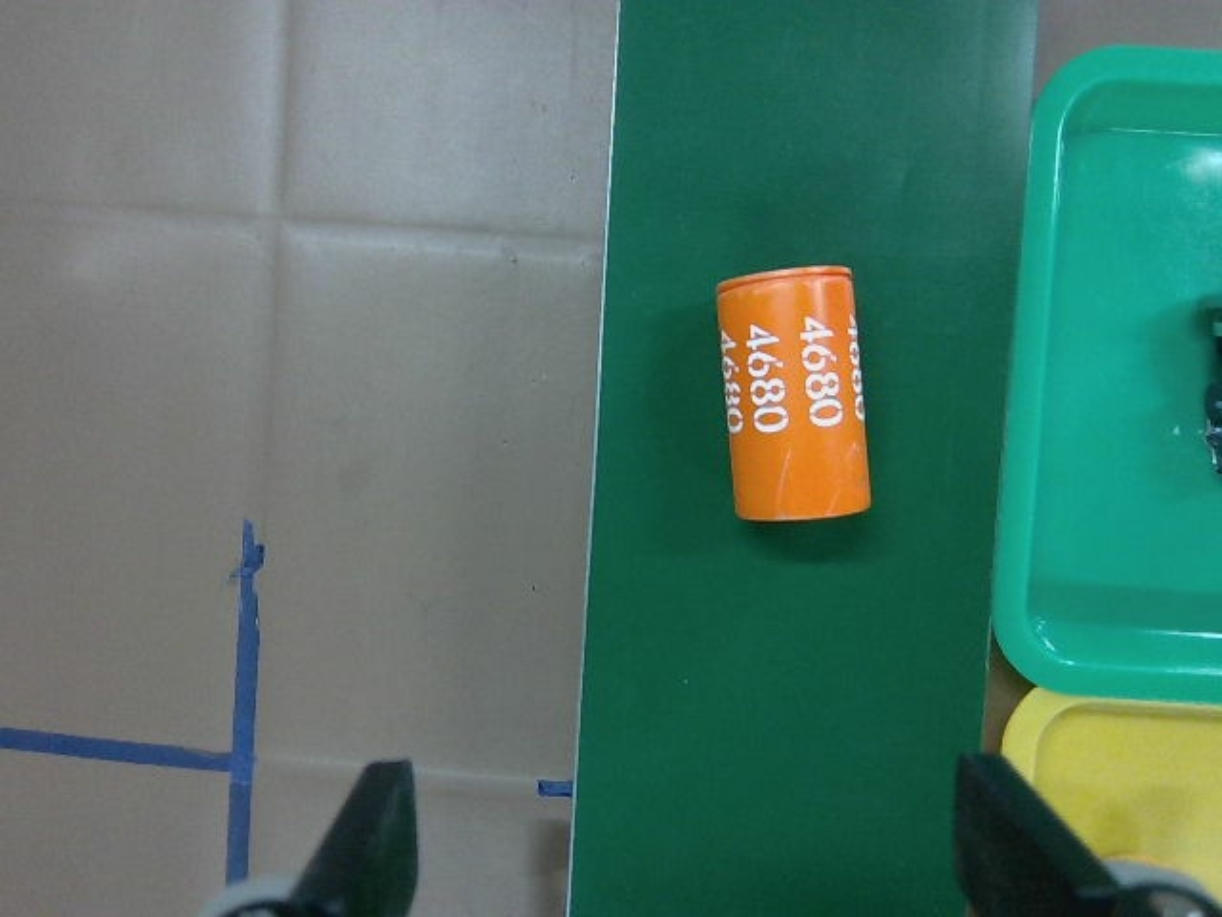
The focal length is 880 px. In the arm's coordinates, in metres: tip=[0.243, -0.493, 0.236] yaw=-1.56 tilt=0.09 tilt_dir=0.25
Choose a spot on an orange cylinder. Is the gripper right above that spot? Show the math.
Orange cylinder: at (791, 354)
Where the gripper would land: (659, 614)
Offset right in the picture ≈ 0.043 m
Offset up in the picture ≈ 0.091 m
Picture right, in the arm's axes = (cos(yaw), sin(yaw)) = (cos(-1.56), sin(-1.56)) = (0.011, -1.000)
Picture up, in the arm's axes = (-sin(yaw), cos(yaw)) = (1.000, 0.011)
Move = offset right · picture right + offset up · picture up = 0.043 · (0.011, -1.000) + 0.091 · (1.000, 0.011) = (0.091, -0.042) m
New position = tip + move = (0.243, -0.493) + (0.091, -0.042) = (0.334, -0.535) m
Length of the move = √(0.091² + (-0.042)²) = 0.100 m
Lined up (within 0.02 m)? 0.100 ≥ 0.02, so no
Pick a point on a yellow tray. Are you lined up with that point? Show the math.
Yellow tray: at (1127, 768)
Where the gripper would land: (659, 614)
Offset right in the picture ≈ 0.208 m
Offset up in the picture ≈ -0.085 m
Picture right, in the arm's axes = (cos(yaw), sin(yaw)) = (cos(-1.56), sin(-1.56)) = (0.011, -1.000)
Picture up, in the arm's axes = (-sin(yaw), cos(yaw)) = (1.000, 0.011)
Move = offset right · picture right + offset up · picture up = 0.208 · (0.011, -1.000) + (-0.085) · (1.000, 0.011) = (-0.083, -0.209) m
New position = tip + move = (0.243, -0.493) + (-0.083, -0.209) = (0.160, -0.702) m
Length of the move = √((-0.083)² + (-0.209)²) = 0.225 m
Lined up (within 0.02 m)? 0.225 ≥ 0.02, so no
